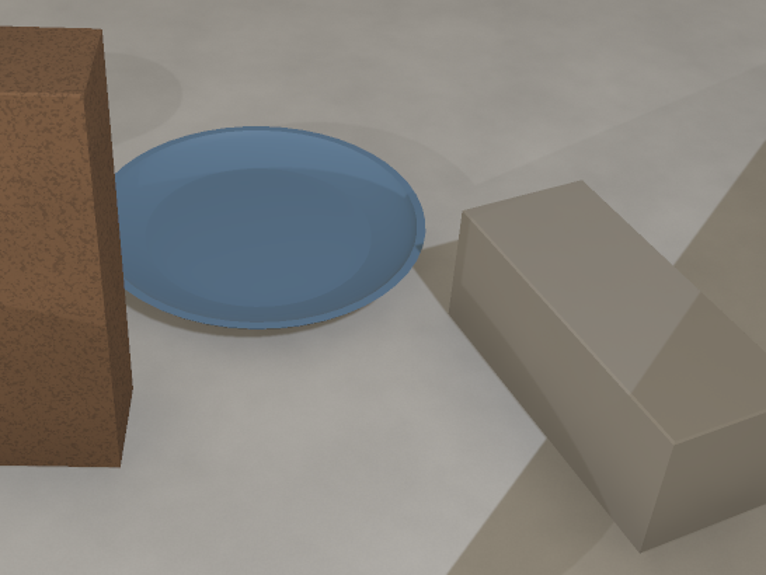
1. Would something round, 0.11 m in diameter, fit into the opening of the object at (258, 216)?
yes
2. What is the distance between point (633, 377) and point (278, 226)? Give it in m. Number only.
0.21
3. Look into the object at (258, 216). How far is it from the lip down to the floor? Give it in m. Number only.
0.01
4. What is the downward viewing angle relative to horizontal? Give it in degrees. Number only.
40
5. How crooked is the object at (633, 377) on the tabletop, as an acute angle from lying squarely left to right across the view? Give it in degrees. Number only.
63
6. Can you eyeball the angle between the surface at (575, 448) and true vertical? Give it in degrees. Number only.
0
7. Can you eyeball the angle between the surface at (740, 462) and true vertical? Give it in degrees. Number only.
0
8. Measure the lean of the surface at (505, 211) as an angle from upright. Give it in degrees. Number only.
90
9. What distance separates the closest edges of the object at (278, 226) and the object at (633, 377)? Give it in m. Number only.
0.02
